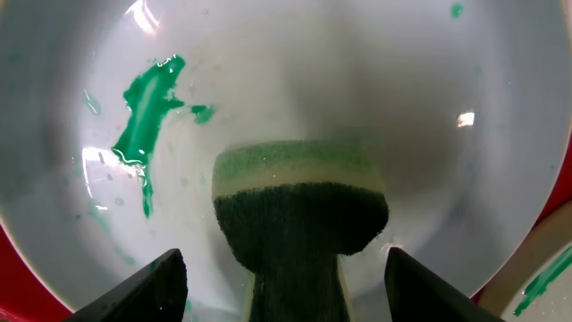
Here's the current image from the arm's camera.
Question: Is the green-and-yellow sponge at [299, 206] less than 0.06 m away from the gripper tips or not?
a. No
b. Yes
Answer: b. Yes

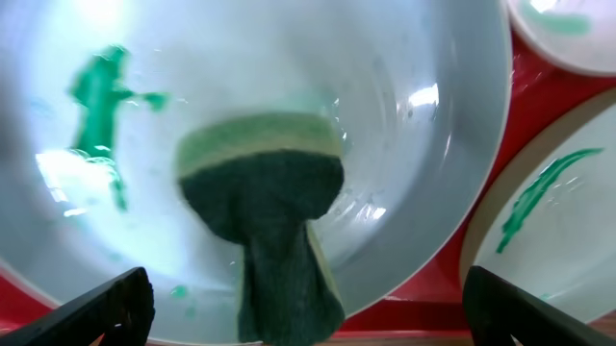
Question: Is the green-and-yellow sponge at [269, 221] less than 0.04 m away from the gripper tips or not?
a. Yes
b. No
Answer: a. Yes

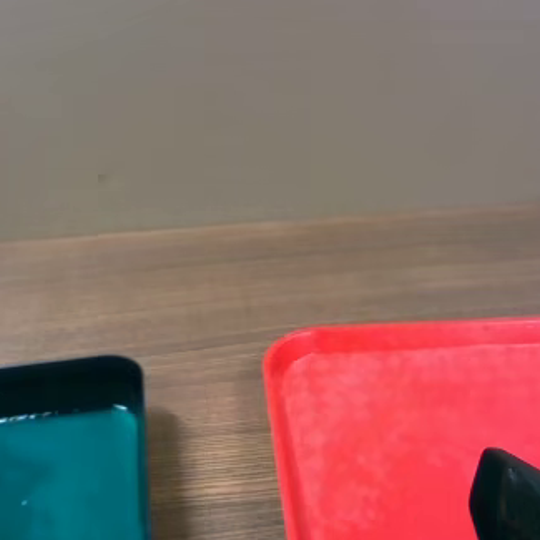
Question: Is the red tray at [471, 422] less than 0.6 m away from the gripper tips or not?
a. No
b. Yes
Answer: b. Yes

